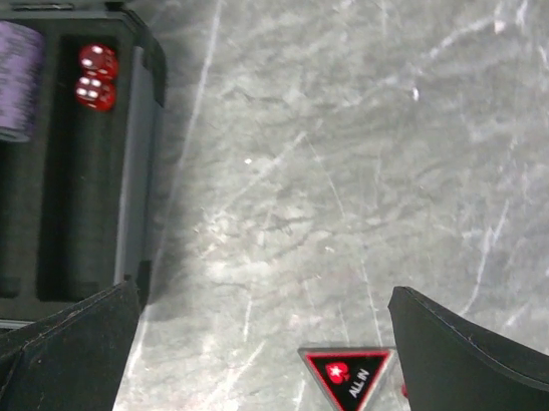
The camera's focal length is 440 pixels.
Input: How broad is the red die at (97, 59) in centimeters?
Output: 2.3
